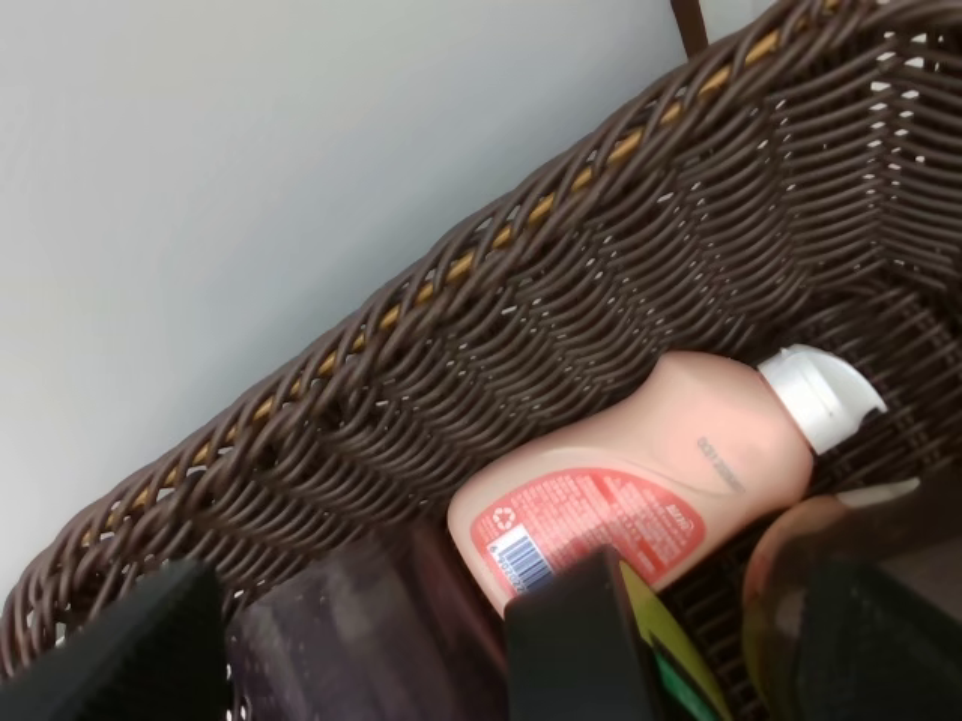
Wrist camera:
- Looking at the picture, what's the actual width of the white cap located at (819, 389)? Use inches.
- Close to 0.8 in.
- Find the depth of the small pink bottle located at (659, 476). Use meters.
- Roughly 0.240 m from the viewpoint.
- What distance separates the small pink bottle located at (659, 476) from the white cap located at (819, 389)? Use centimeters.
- I'd say 4.6 cm.
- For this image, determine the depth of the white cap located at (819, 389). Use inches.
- 9.2 in.
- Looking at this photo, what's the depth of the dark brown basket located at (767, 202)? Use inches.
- Maybe 9.1 in.
